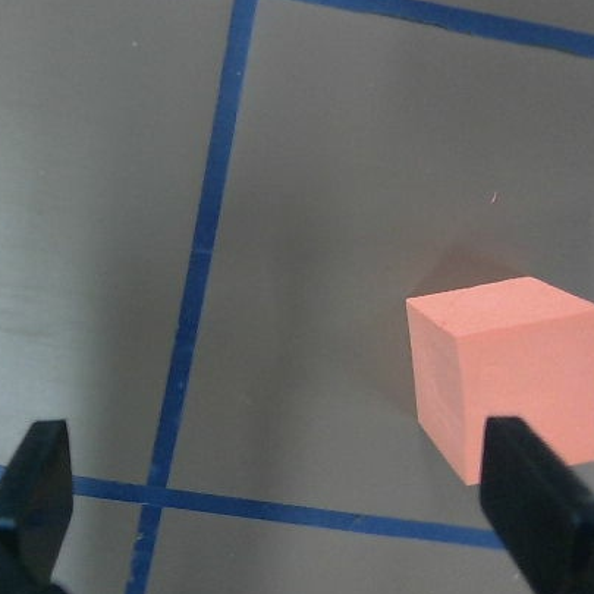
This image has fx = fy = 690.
Q1. What lateral correction lines the TCP up with the orange cube (cm)?
A1. 9.8 to the right

Q2. find the forward offset of the orange cube from the fingertips along the gripper's pointing direction
Report lengths in cm.
A2. 10.8

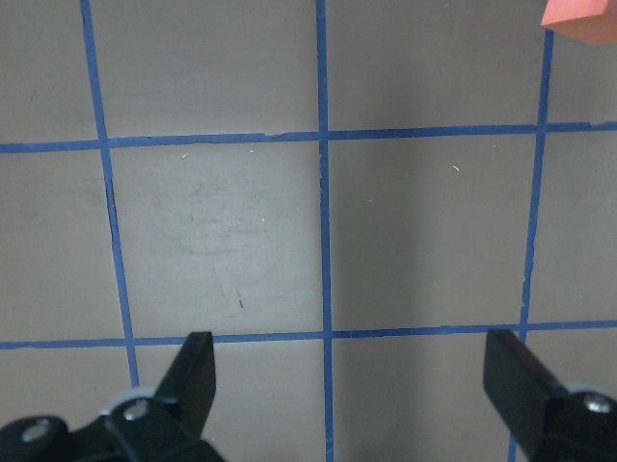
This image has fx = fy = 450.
Q3. What lateral correction lines the TCP up with the orange cube (cm)?
A3. 16.9 to the right

Q4. find the forward offset of the orange cube from the fingertips along the gripper's pointing direction
Report lengths in cm.
A4. 18.9

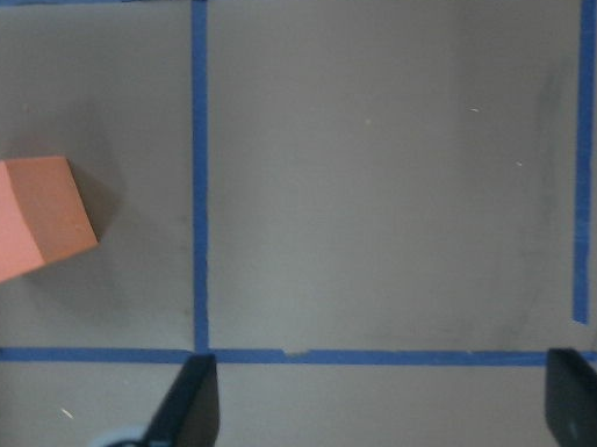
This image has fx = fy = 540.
Q5. What lateral correction lines the TCP up with the orange cube (cm)?
A5. 18.5 to the left

Q6. find the forward offset of the orange cube from the fingertips along the gripper's pointing direction
Report lengths in cm.
A6. 13.8

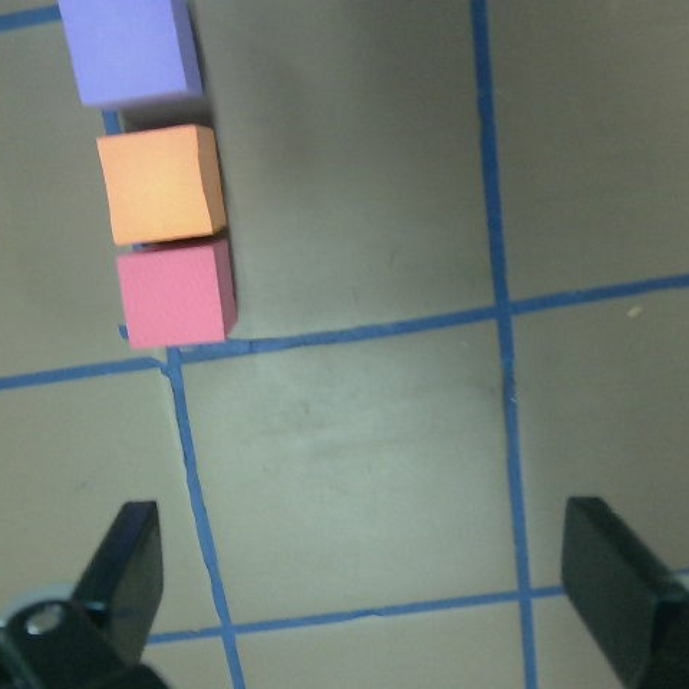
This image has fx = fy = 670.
Q7. What lateral correction lines the TCP up with the orange cube at (164, 187) (cm)?
A7. 10.3 to the left

Q8. find the forward offset of the orange cube at (164, 187) from the fingertips along the gripper's pointing direction
Report lengths in cm.
A8. 24.4

